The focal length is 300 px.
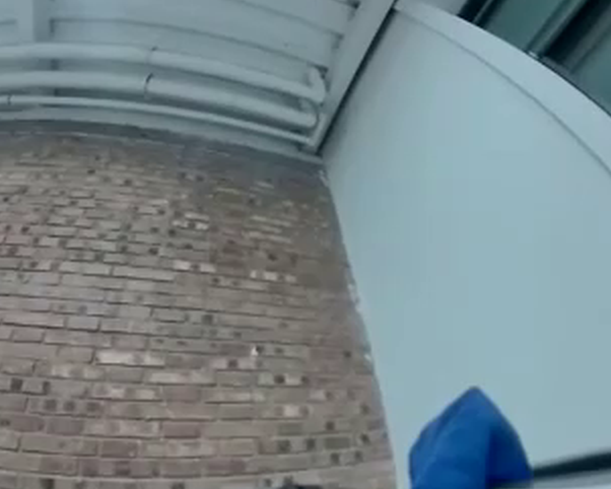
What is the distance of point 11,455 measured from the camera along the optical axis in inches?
18.79

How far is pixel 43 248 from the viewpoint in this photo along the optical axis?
93.5cm

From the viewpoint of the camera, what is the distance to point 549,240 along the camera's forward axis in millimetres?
723

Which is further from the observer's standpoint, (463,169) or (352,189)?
(352,189)

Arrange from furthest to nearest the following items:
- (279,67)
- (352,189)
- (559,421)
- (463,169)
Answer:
(279,67) > (352,189) > (463,169) > (559,421)

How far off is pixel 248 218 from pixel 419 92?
0.946 metres

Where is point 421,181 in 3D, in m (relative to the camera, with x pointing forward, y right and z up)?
(1.223, 0.453, 0.260)

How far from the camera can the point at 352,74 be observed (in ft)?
5.801

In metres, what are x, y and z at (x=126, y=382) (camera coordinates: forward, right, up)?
(0.758, -0.539, -0.387)

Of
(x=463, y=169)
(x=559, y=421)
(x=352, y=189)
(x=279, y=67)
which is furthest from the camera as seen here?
(x=279, y=67)

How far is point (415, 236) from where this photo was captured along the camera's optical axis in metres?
1.180

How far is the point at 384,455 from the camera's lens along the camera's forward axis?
906 millimetres

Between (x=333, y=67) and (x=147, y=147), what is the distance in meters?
1.135

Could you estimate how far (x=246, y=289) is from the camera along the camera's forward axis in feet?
3.821

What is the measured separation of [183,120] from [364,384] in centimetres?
166.1

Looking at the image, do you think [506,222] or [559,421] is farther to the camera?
[506,222]

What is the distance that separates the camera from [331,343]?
1.150 m

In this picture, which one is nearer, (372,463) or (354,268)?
(372,463)

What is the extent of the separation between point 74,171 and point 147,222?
0.487m

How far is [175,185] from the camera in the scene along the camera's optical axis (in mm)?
1402

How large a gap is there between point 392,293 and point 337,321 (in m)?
0.251

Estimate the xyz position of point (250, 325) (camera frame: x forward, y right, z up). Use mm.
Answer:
(1064, -198, -288)

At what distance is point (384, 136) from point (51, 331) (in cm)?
158.7
